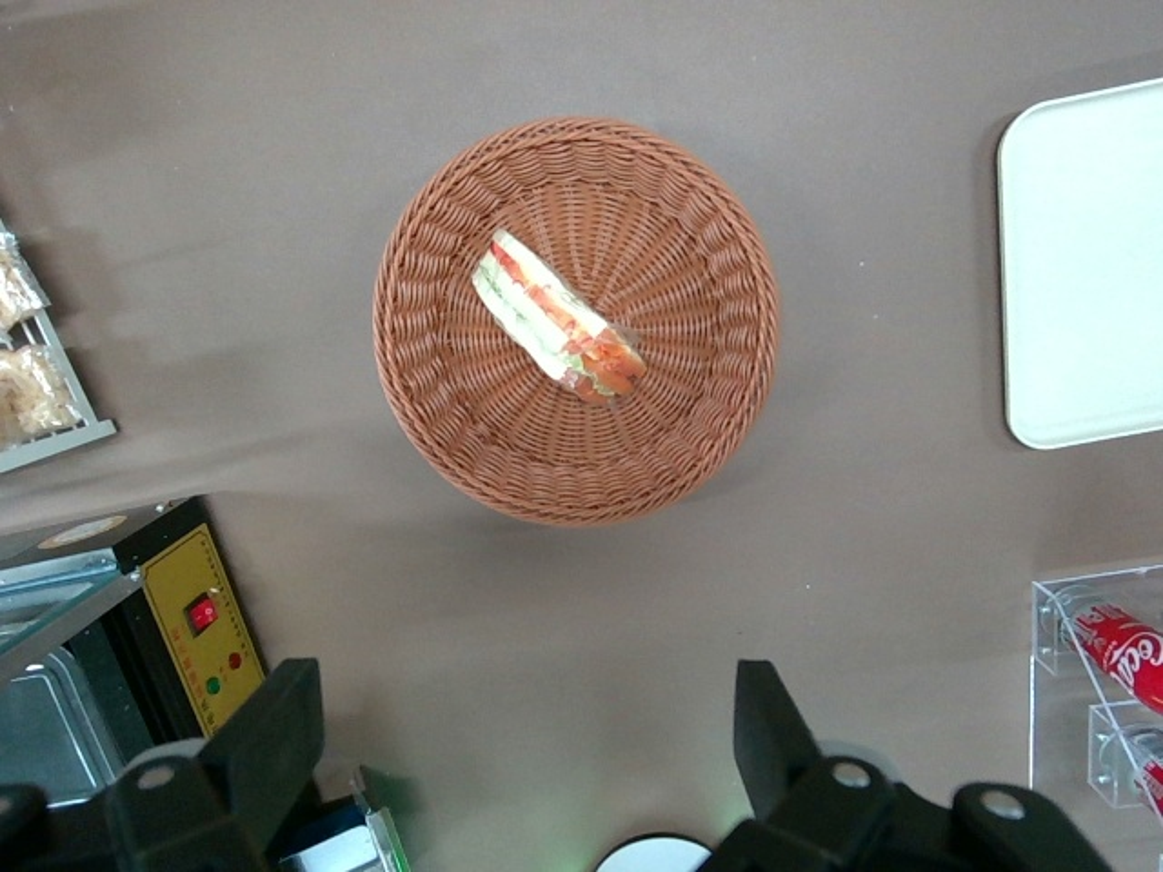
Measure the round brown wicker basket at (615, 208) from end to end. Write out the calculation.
Physical size ≈ 28.9 cm
Edge pixels: (576, 118), (576, 524)
Size in pixels = 524 - 118 = 406 px
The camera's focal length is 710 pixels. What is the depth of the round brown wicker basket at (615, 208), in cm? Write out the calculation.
Distance from the camera = focal length × physical size / size in pixels = 710 × 28.9 / 406 = 50.5 cm
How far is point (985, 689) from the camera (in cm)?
64.3
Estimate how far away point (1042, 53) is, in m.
0.509
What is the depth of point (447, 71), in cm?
51.7
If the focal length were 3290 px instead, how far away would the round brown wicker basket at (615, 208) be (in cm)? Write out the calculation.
Distance from the camera = focal length × physical size / size in pixels = 3290 × 28.9 / 406 = 234.2 cm
